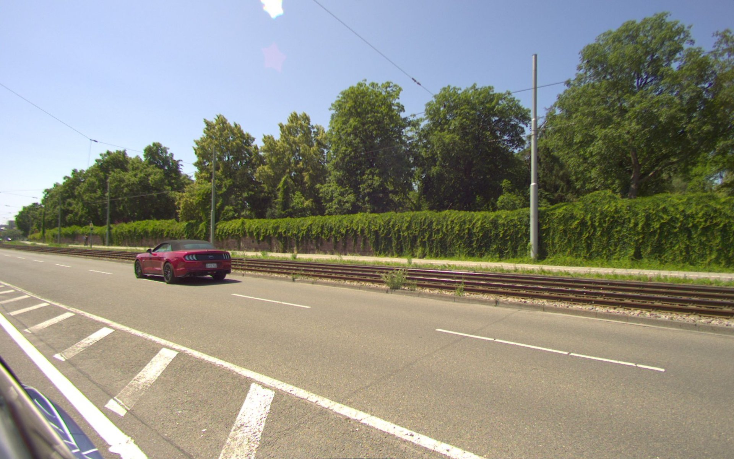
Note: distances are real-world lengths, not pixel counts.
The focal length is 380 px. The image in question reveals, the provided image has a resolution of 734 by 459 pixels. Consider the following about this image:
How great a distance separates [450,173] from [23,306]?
86.6ft

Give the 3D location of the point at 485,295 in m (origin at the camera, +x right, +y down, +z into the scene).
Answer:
(3.30, 1.74, 10.14)

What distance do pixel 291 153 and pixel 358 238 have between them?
19.7 m

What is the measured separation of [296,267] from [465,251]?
9.58 meters

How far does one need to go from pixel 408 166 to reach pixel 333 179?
10338mm

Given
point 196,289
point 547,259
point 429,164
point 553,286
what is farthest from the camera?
point 429,164

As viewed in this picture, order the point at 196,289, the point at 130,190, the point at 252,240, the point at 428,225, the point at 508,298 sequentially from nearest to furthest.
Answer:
the point at 508,298
the point at 196,289
the point at 428,225
the point at 252,240
the point at 130,190

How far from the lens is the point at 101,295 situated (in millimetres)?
9912

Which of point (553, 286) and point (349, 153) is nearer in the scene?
point (553, 286)

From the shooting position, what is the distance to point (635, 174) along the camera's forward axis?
24.7m

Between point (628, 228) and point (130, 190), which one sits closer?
point (628, 228)

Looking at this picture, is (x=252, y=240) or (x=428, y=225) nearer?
(x=428, y=225)

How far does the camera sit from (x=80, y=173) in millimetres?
75000

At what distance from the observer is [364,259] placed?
81.0 feet

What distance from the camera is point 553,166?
40.0 metres

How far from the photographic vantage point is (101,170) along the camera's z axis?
2679 inches

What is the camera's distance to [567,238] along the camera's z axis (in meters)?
18.6

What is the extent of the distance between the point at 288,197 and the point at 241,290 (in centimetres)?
2637

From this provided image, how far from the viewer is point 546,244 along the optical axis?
63.1 ft

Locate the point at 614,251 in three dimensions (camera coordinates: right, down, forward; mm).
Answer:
(11525, 1050, 17338)

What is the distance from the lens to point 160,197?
61899mm

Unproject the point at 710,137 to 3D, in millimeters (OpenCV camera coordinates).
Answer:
(19920, -5002, 21771)

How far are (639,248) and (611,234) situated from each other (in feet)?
3.92
